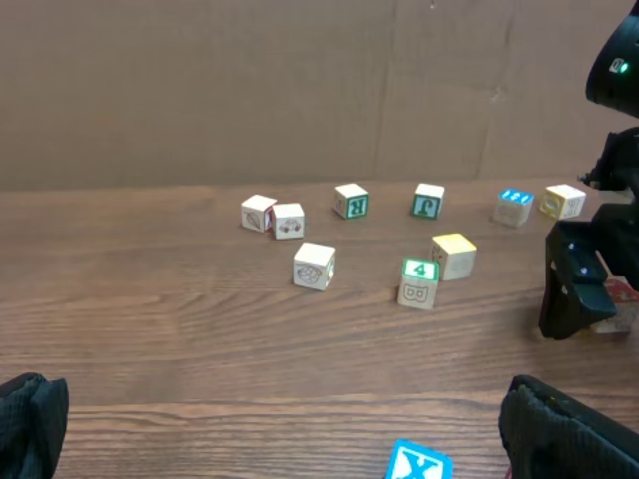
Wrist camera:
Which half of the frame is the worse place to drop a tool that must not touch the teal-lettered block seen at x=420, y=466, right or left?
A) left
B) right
B
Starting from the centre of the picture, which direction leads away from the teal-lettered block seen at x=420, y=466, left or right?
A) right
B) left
B
